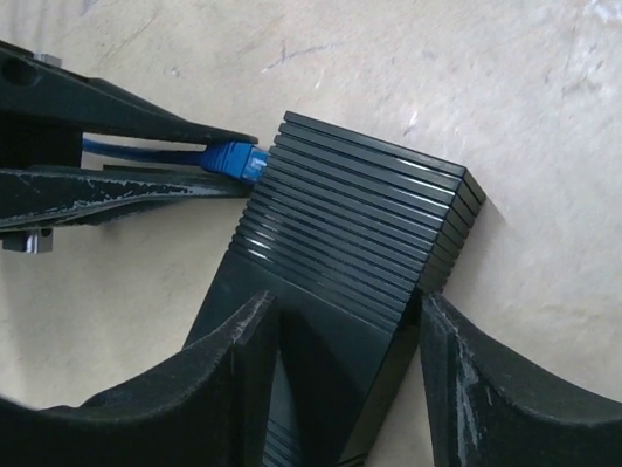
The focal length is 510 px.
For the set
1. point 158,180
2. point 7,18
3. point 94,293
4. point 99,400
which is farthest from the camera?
point 7,18

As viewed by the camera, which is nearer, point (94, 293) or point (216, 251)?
point (216, 251)

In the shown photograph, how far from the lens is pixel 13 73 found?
0.159 meters

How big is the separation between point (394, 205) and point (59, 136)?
0.419ft

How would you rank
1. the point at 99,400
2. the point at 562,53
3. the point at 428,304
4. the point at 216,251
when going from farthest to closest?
the point at 216,251
the point at 562,53
the point at 428,304
the point at 99,400

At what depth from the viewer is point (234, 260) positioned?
0.165m

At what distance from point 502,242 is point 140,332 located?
0.153 metres

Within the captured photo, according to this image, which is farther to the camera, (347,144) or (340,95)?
(340,95)

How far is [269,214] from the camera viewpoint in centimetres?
16.1

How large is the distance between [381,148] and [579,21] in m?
0.079

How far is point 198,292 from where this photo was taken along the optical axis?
0.209 meters

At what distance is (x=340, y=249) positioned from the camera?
0.478ft

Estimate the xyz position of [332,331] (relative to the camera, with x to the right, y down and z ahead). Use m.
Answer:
(0.006, 0.028, 0.142)

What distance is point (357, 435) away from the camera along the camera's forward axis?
0.456 ft

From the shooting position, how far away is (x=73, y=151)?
19.7 cm

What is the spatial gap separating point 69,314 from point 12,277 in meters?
0.054

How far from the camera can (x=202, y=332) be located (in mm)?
167

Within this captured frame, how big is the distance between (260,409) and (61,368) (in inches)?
6.28

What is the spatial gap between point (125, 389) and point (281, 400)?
0.217ft

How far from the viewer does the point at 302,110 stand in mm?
205

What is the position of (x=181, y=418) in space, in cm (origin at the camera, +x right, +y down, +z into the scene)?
(-1.7, 2.5, 6.9)

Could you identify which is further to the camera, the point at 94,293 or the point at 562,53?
the point at 94,293

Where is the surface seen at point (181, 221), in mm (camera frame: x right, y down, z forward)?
(-55, -5, 223)
